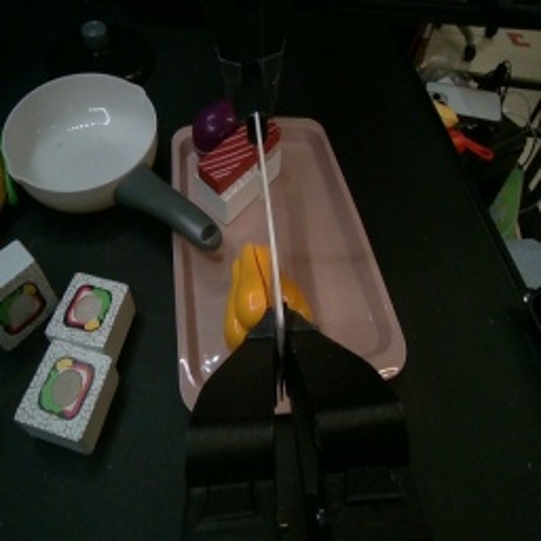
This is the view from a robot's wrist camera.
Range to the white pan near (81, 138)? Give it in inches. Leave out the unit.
12.2
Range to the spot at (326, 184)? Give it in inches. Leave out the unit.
12.4
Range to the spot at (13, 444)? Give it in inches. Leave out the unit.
7.6
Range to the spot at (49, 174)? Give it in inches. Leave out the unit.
11.2
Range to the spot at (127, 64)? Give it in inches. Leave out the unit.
14.7
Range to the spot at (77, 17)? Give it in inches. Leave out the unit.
17.0
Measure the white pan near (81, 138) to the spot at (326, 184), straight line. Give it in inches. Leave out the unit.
9.2
